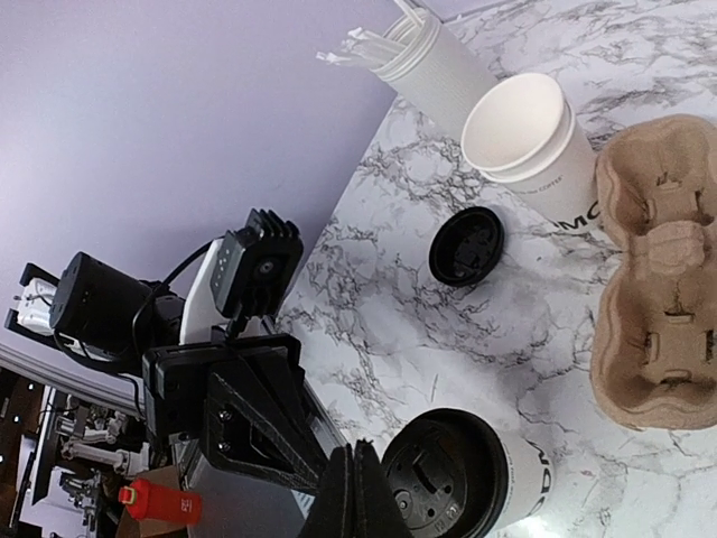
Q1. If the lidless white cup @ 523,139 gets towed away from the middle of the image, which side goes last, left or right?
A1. left

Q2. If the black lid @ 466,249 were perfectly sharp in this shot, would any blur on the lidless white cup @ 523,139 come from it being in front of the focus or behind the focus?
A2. in front of the focus

